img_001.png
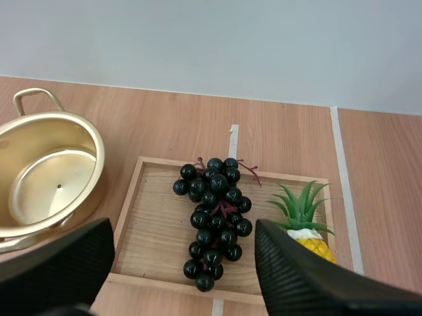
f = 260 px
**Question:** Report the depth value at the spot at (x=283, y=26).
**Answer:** 32.3cm

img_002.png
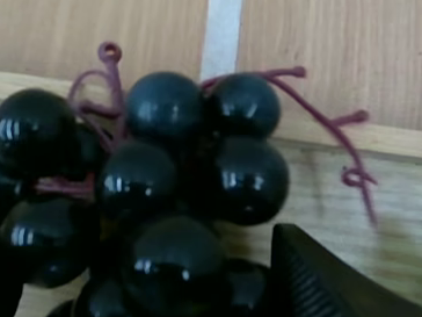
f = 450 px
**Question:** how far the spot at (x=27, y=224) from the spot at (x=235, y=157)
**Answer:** 4.7cm

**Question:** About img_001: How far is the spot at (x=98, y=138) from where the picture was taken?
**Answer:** 31.2cm

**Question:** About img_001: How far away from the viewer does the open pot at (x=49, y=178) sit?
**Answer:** 35.4cm

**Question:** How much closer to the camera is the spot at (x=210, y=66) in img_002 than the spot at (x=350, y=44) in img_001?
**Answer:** 17.6cm

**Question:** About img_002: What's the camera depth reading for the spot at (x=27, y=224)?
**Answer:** 9.6cm

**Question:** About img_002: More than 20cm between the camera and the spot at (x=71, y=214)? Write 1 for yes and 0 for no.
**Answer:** 0

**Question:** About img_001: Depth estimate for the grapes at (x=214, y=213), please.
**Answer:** 29.8cm

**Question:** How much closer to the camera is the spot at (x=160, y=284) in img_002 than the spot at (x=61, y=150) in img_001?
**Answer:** 28.8cm

